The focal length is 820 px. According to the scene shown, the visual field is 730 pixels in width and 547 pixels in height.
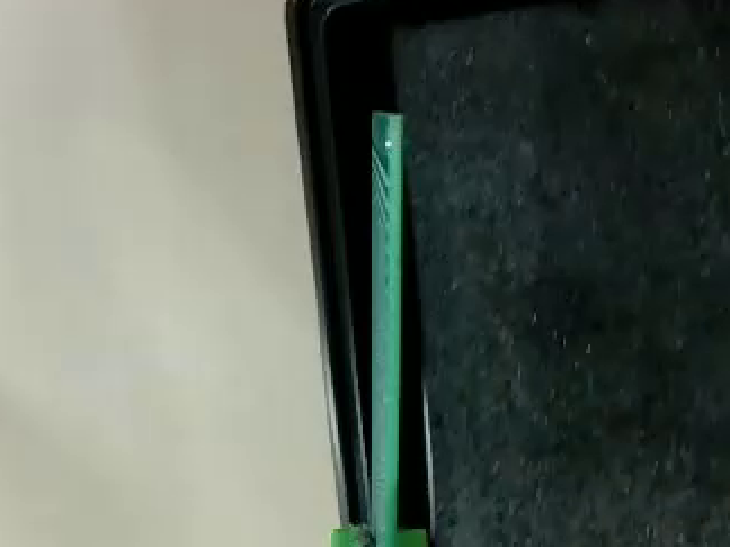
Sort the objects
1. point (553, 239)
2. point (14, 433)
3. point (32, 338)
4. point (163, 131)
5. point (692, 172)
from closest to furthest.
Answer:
1. point (692, 172)
2. point (553, 239)
3. point (163, 131)
4. point (32, 338)
5. point (14, 433)

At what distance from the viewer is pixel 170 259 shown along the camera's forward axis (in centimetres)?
31.6

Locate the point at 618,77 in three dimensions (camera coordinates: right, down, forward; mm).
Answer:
(58, -45, 176)

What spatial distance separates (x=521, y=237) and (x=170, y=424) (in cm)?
19.9

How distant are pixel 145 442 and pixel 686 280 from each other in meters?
0.261

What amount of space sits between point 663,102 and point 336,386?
0.379 feet

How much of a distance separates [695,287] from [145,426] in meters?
0.258

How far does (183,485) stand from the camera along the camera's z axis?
34.3cm

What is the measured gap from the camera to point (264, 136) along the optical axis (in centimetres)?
26.8

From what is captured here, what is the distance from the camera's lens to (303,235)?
0.265m

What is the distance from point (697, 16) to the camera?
16.1 centimetres

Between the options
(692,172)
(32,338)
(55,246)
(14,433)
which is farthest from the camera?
(14,433)

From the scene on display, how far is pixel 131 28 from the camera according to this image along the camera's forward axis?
30.3cm

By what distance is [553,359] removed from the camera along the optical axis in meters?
0.200

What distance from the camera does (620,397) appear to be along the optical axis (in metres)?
0.190

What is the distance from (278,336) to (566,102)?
140 millimetres

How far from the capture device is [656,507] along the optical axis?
7.36 inches

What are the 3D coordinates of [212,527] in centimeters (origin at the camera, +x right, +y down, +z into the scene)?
(-6.6, 11.0, 33.5)

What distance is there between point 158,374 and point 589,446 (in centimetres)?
20.1

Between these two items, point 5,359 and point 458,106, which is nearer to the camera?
point 458,106

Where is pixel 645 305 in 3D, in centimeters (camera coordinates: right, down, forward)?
(6.6, 0.7, 18.2)

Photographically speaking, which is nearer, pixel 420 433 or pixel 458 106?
pixel 458 106

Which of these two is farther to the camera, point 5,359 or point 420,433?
point 5,359
